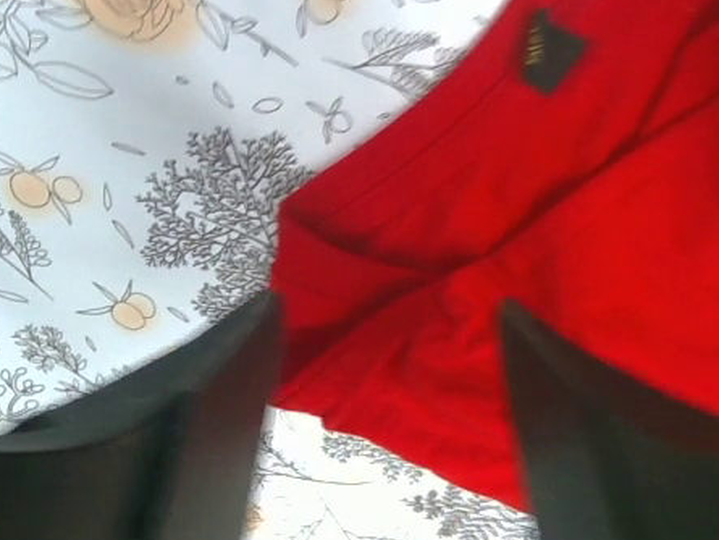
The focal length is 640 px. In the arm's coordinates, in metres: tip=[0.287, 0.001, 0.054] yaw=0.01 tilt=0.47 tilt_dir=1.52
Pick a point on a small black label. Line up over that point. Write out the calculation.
Small black label: pixel (555, 49)
Spot straight below the gripper: (381, 244)
Offset right in the picture ≈ 0.046 m
Offset up in the picture ≈ 0.056 m
Picture right, in the arm's axes = (cos(yaw), sin(yaw)) = (cos(0.01), sin(0.01)) = (1.000, 0.010)
Picture up, in the arm's axes = (-sin(yaw), cos(yaw)) = (-0.010, 1.000)
Move = offset right × picture right + offset up × picture up = 0.046 × (1.000, 0.010) + 0.056 × (-0.010, 1.000) = (0.045, 0.056) m
Goal = tip + move = (0.287, 0.001) + (0.045, 0.056) = (0.332, 0.057) m
Length of the move = √(0.045² + 0.056²) = 0.072 m
Lined up already (within 0.02 m)? 0.072 ≥ 0.02, so no
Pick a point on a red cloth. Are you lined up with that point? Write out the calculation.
Red cloth: pixel (702, 210)
Spot straight below the gripper: (381, 244)
Offset right in the picture ≈ 0.091 m
Offset up in the picture ≈ 0.011 m
Picture right, in the arm's axes = (cos(yaw), sin(yaw)) = (cos(0.01), sin(0.01)) = (1.000, 0.010)
Picture up, in the arm's axes = (-sin(yaw), cos(yaw)) = (-0.010, 1.000)
Move = offset right × picture right + offset up × picture up = 0.091 × (1.000, 0.010) + 0.011 × (-0.010, 1.000) = (0.091, 0.012) m
Goal = tip + move = (0.287, 0.001) + (0.091, 0.012) = (0.378, 0.013) m
Length of the move = √(0.091² + 0.012²) = 0.092 m
Lined up (within 0.02 m)? 0.092 ≥ 0.02, so no
